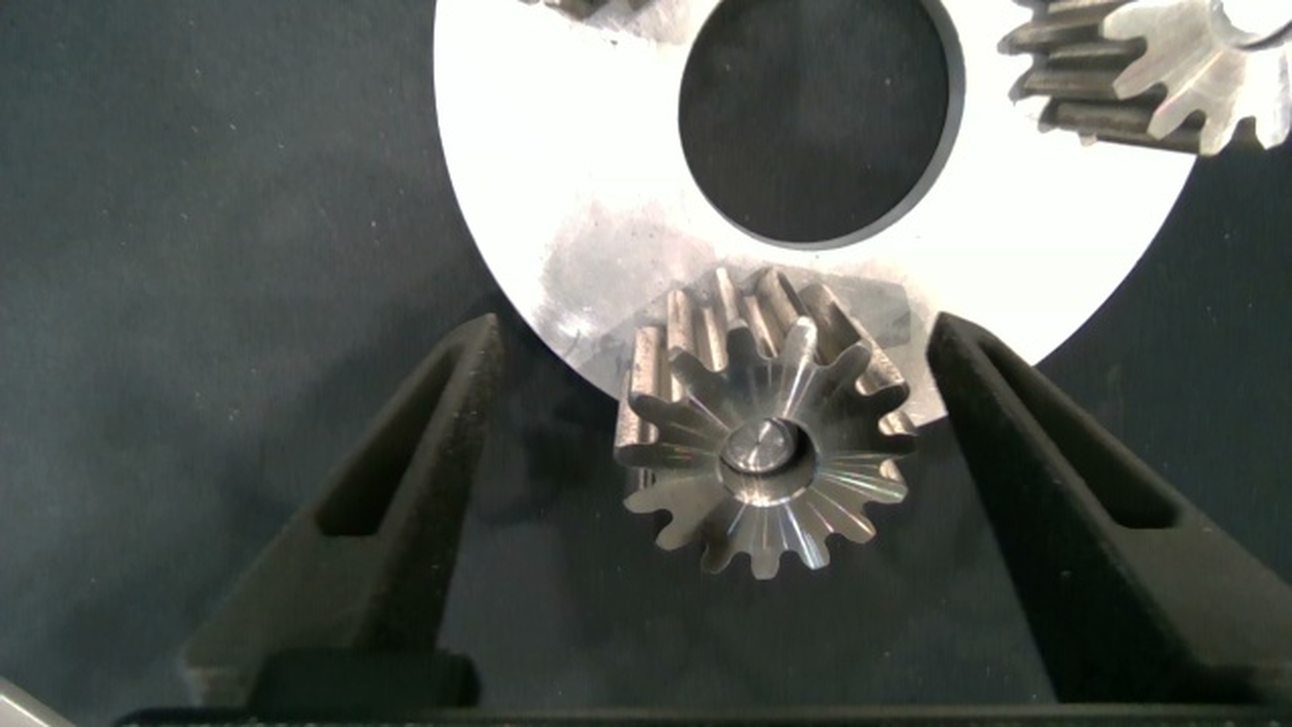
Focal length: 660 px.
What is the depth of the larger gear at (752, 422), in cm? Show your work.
Real size ≈ 4.8 cm
Edges: (623, 402), (912, 447)
Apparent size = √((912 − 623)² + (447 − 402)²) = 292 px
Distance from the camera = focal length × real size ÷ apparent size = 660 × 4.8 ÷ 292 = 10.8 cm
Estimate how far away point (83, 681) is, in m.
0.190
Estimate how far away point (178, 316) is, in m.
0.143
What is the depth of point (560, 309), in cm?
13.1
